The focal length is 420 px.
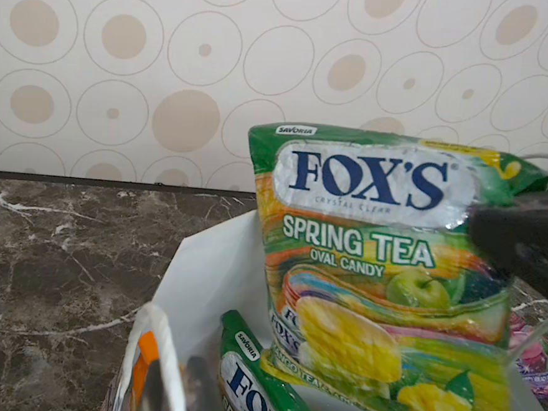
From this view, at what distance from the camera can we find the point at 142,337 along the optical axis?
0.11 m

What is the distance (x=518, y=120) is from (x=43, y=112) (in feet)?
2.60

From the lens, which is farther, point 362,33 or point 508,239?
point 362,33

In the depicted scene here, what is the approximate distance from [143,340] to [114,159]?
55.5 cm

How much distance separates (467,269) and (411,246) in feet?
0.07

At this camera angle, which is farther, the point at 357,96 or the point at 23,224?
the point at 357,96

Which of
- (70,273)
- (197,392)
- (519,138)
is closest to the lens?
(197,392)

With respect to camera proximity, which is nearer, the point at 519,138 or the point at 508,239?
the point at 508,239

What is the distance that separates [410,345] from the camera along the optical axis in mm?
202

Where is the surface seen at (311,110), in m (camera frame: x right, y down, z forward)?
(0.054, -0.142, 0.673)

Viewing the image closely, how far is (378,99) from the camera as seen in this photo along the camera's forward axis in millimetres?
700

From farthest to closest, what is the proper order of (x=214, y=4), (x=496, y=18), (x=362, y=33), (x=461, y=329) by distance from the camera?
1. (x=496, y=18)
2. (x=362, y=33)
3. (x=214, y=4)
4. (x=461, y=329)

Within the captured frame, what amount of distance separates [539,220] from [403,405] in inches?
3.73

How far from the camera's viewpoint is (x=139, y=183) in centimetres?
62.5

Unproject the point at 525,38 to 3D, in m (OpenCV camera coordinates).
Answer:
(0.367, -0.240, 0.703)

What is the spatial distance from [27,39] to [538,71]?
78.1 cm

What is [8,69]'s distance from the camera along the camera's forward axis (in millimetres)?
464

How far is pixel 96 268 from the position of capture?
0.49 m

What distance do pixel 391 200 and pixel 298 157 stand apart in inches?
1.56

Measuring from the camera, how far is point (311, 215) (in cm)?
19.4

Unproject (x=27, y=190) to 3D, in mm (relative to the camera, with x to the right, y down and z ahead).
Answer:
(-343, -16, 527)

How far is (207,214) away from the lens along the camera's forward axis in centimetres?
63.3

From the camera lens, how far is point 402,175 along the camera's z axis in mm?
183
